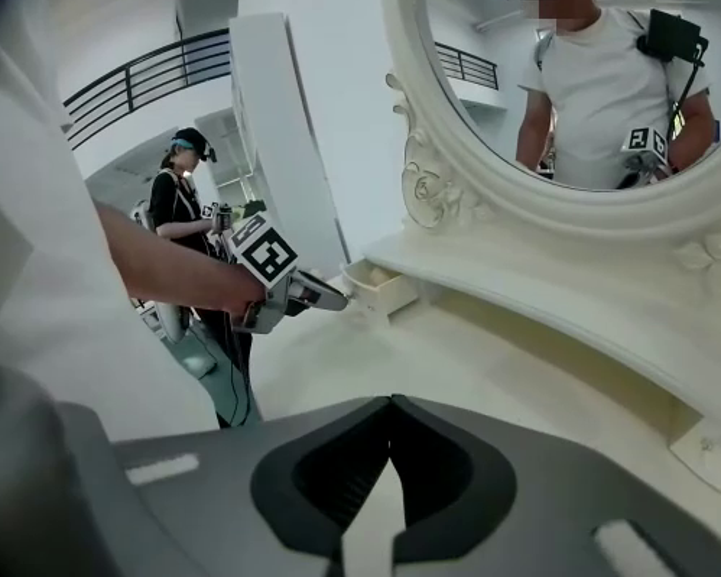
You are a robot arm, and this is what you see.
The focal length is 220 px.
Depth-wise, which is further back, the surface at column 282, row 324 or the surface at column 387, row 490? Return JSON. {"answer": "surface at column 282, row 324"}
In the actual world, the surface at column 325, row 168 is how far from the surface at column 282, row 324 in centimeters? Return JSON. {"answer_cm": 81.8}
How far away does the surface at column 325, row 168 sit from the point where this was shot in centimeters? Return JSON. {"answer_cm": 99.0}
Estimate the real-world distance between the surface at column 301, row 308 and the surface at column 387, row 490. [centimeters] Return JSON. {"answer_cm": 30.2}
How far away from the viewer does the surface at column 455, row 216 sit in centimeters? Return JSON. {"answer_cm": 36.7}
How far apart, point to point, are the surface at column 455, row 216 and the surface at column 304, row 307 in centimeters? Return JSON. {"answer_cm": 32.1}
